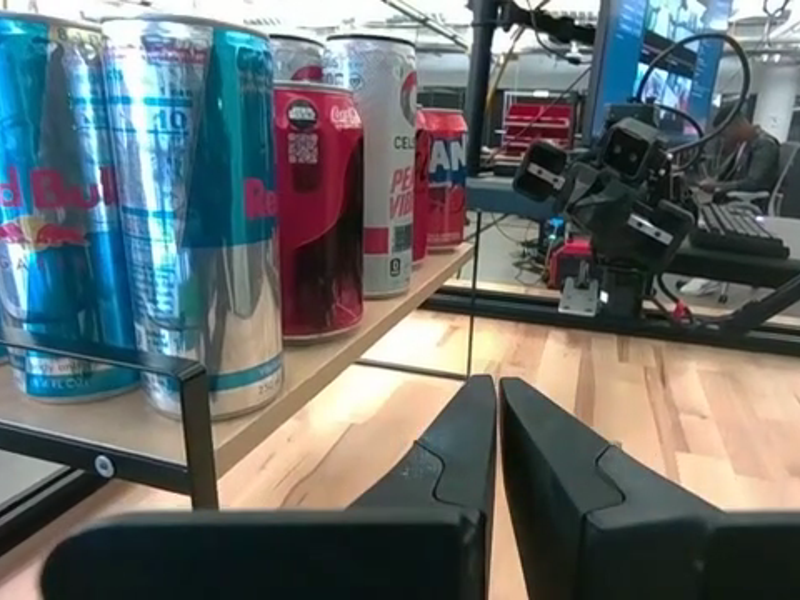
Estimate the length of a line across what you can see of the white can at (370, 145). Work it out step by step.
Actual size: about 15.4 cm
Endpoints: (370, 34), (370, 297)
Size in pixels = 297 - 34 = 263 px
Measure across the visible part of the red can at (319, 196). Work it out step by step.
Actual size: about 11.7 cm
Endpoints: (319, 84), (319, 337)
Size in pixels = 337 - 84 = 253 px
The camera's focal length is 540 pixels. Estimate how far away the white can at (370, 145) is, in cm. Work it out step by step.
Depth = focal length * actual size / size in pixels = 540 * 15.4 / 263 = 31.6 cm
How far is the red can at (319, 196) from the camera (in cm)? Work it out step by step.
Depth = focal length * actual size / size in pixels = 540 * 11.7 / 253 = 25.0 cm
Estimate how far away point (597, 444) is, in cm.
7.5
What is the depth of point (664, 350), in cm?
67.4
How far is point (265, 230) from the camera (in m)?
0.199
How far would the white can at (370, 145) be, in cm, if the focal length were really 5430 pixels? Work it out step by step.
Depth = focal length * actual size / size in pixels = 5430 * 15.4 / 263 = 318.0 cm
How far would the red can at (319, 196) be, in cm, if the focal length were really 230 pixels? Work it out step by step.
Depth = focal length * actual size / size in pixels = 230 * 11.7 / 253 = 10.6 cm
